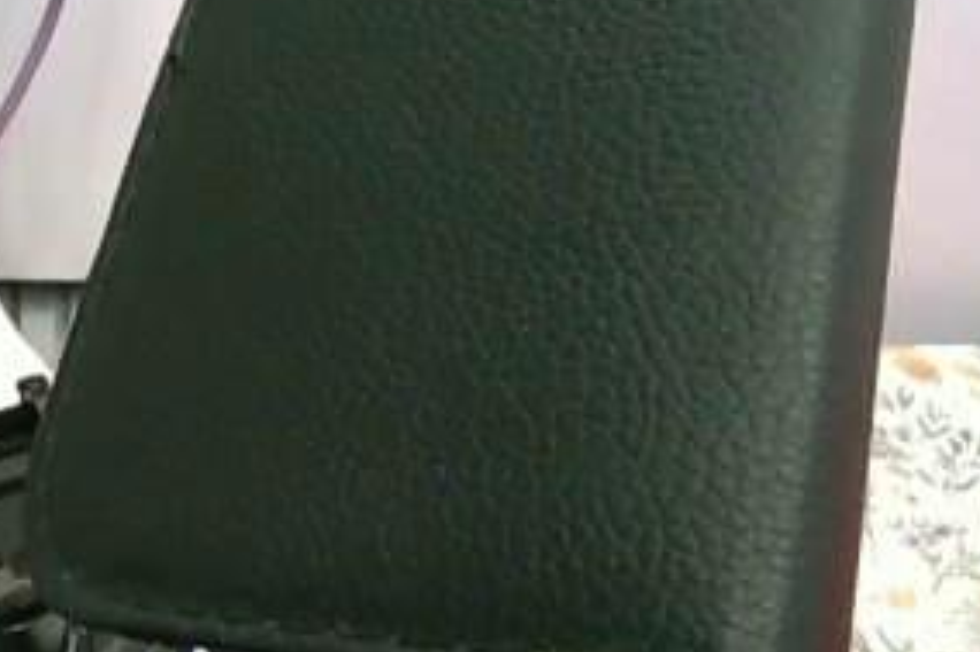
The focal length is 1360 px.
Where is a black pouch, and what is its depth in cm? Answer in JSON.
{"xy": [464, 388], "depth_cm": 12.3}
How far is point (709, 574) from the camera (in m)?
0.109
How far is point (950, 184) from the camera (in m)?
0.878
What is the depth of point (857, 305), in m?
0.122
